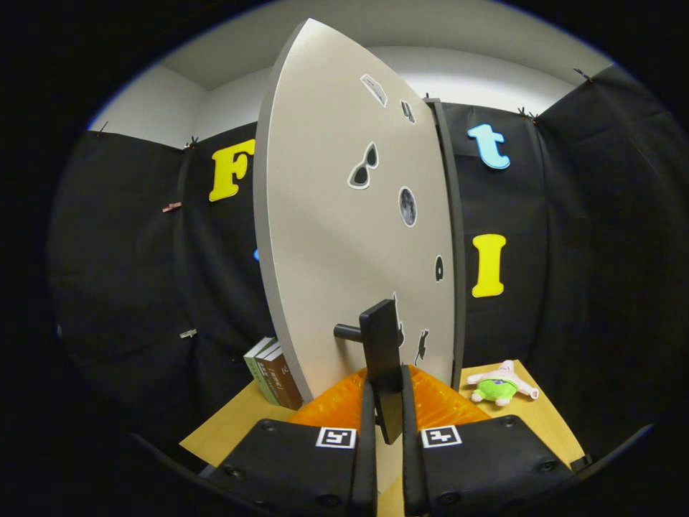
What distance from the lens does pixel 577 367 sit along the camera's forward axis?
0.57 meters

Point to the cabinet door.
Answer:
[348,237]

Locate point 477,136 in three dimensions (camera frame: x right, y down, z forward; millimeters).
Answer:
(591, -688, 843)

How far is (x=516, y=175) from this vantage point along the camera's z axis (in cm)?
84.0

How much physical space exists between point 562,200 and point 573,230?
0.18 m

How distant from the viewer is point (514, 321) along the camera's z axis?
95.1cm

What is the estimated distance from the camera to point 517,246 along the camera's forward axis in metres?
0.90

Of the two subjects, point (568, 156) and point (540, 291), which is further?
point (540, 291)

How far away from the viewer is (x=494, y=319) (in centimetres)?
97.7

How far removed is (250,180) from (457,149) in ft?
3.10

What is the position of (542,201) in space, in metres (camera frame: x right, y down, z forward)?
(0.955, -0.349, 0.825)

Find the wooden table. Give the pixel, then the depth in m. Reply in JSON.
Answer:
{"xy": [542, 416], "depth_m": 0.327}

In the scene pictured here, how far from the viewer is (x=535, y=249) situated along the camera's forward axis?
0.87 meters

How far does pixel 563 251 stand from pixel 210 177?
1.73 m

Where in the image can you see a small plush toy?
(501, 385)

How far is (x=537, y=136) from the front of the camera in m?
0.75

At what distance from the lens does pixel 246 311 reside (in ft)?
3.25

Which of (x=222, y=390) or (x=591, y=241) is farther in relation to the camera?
(x=222, y=390)

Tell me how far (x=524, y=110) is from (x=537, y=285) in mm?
1134
